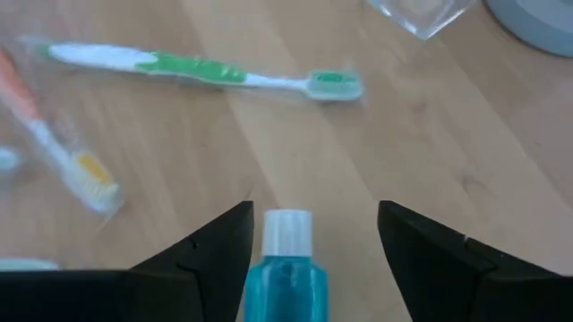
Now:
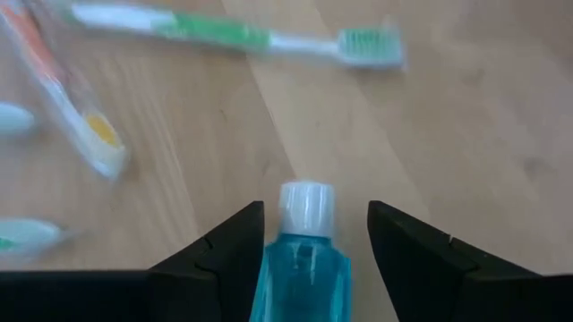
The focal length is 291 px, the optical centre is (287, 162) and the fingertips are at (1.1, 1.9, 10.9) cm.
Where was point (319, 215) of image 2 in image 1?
[299, 237]
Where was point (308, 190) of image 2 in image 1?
[289, 216]
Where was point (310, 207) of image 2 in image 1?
[291, 231]
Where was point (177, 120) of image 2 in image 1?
[164, 155]
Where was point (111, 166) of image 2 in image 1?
[105, 204]
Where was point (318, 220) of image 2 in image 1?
[298, 242]
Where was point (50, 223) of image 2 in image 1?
[49, 260]
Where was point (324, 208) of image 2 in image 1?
[303, 232]
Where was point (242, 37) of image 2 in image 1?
[221, 75]
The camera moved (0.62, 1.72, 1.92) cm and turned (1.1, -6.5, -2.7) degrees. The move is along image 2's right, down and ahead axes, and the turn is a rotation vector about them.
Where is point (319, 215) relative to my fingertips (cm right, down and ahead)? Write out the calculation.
Match in image 1: (299, 237)
Lens distortion: small
Corrected for the turn = (299, 237) rotated by (-1.1, 6.5, 2.7) degrees = (329, 245)
Parallax in y = 245 - 215 = 30 px
Pixels from centre = 245 - 162 = 83 px
Depth = (focal length × move down - pixels from centre × move ahead) / parallax = (291 × 1.72 - 83 × 1.92) / 30 = (500.52 - 159.36) / 30 = 341.16 / 30 = 11.4 cm
Right of the camera = (x - centre x) × depth / focal length = (319 - 287) × 11.4 / 291 = 1.3 cm
Down from the camera = (y - centre y) × depth / focal length = (215 - 162) × 11.4 / 291 = 2.1 cm
From the fingertips = (right, down, depth) - fingertips = (1.3, 2.1, 11.4) - (1.1, 1.9, 10.9) = (0.2, 0.2, 0.5) cm
Between the fingers? yes
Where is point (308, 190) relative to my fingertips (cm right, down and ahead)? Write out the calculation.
Match in image 1: (289, 216)
Lens distortion: small
Corrected for the turn = (289, 216) rotated by (-1.1, 6.5, 2.7) degrees = (320, 223)
Parallax in y = 223 - 190 = 33 px
Pixels from centre = 223 - 162 = 61 px
Depth = (focal length × move down - pixels from centre × move ahead) / parallax = (291 × 1.72 - 61 × 1.92) / 33 = (500.52 - 117.12) / 33 = 383.4 / 33 = 11.6 cm
Right of the camera = (x - centre x) × depth / focal length = (308 - 287) × 11.6 / 291 = 0.8 cm
Down from the camera = (y - centre y) × depth / focal length = (190 - 162) × 11.6 / 291 = 1.1 cm
From the fingertips = (right, down, depth) - fingertips = (0.8, 1.1, 11.6) - (1.1, 1.9, 10.9) = (-0.3, -0.8, 0.7) cm
Between the fingers? maybe
